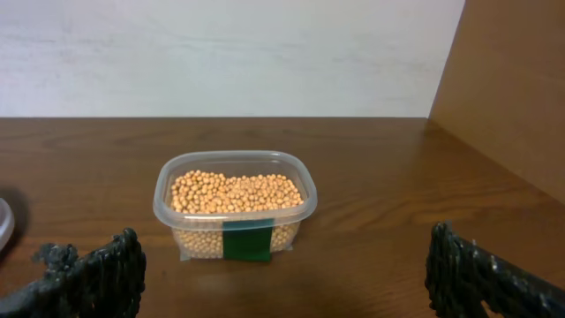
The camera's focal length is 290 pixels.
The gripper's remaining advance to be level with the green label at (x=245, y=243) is 14.3 centimetres.
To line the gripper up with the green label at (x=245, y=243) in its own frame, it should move 3.3 centimetres to the left and 11.7 centimetres down.
